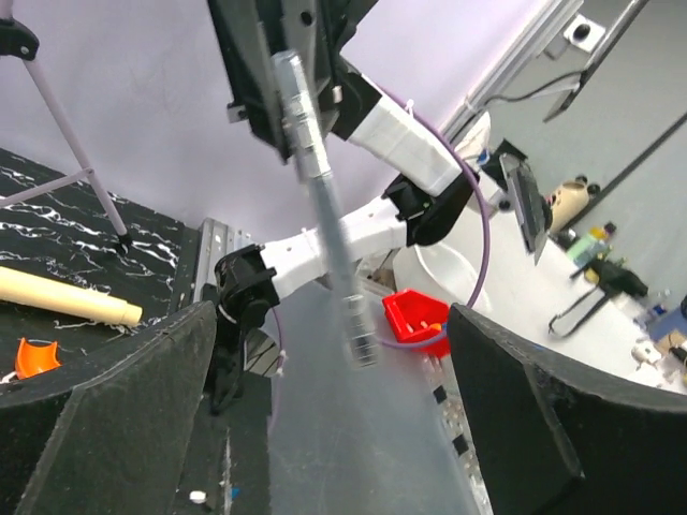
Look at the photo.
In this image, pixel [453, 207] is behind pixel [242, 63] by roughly 30.5 centimeters.
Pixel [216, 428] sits 50.6 centimeters from the camera.
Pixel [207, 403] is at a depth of 52.4 centimeters.
